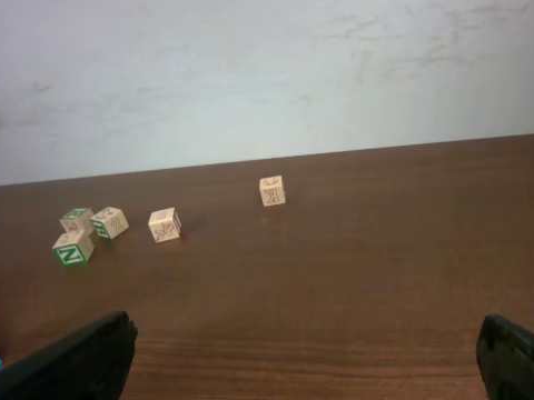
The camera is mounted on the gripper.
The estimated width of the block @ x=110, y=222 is 4.2 cm.
